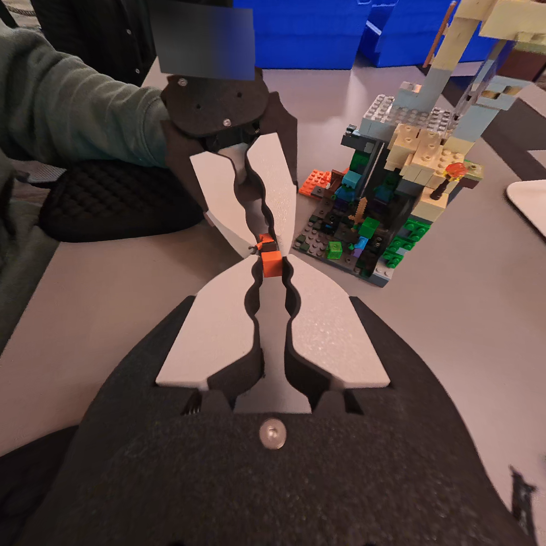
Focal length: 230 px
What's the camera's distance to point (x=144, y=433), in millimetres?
It's 53 mm away.
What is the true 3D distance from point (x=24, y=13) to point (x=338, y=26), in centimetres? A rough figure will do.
Just about 415 cm.
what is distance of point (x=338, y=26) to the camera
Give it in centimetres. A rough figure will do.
Its depth is about 42 cm.
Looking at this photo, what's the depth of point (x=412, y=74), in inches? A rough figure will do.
It's roughly 18 in from the lens.
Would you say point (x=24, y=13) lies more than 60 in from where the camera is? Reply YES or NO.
YES
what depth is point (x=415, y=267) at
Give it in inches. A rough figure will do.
About 9 in.
